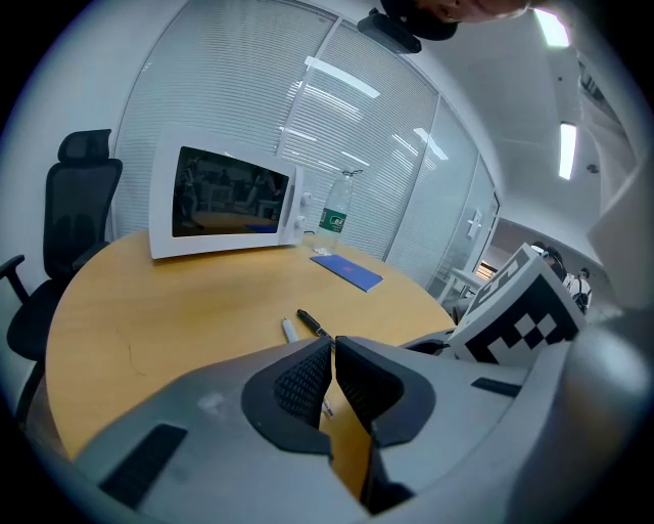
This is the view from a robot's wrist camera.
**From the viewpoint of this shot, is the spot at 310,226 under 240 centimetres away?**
Yes

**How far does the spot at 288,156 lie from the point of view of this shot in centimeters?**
77.0

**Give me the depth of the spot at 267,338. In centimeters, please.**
17.9

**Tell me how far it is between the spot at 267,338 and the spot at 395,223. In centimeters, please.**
135.2

